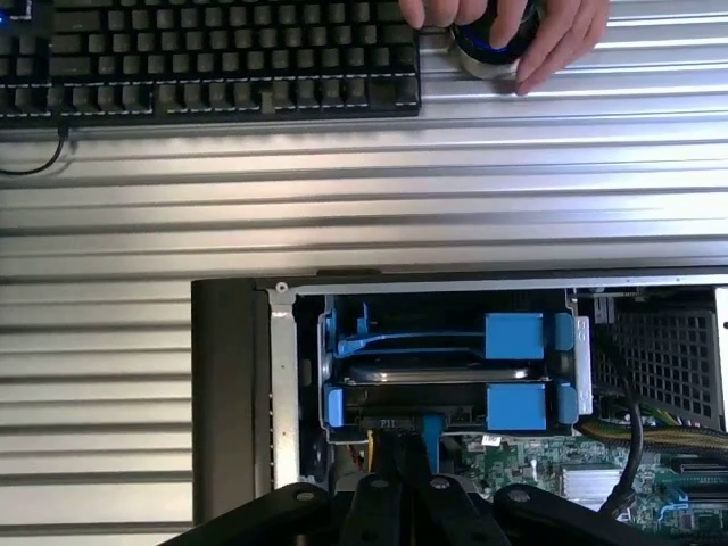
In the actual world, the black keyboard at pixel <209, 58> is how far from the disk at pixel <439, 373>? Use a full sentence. distance from the black keyboard at pixel <209, 58> to the disk at pixel <439, 373> is roughly 0.295 m
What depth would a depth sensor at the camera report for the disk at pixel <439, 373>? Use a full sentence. Along the camera's viewing axis, the disk at pixel <439, 373> is 0.212 m out.
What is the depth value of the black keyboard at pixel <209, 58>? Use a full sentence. The black keyboard at pixel <209, 58> sits 0.343 m from the camera.
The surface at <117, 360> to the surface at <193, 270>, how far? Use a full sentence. The distance separating the surface at <117, 360> and the surface at <193, 270> is roughly 0.097 m.
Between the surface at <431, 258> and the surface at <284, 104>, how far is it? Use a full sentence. A string stretched from the surface at <284, 104> to the surface at <431, 258> would measure 0.169 m.
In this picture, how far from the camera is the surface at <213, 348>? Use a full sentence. From the viewpoint of this photo, the surface at <213, 348> is 0.193 m away.
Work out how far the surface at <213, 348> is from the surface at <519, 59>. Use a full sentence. The distance of the surface at <213, 348> from the surface at <519, 59> is about 0.317 m.
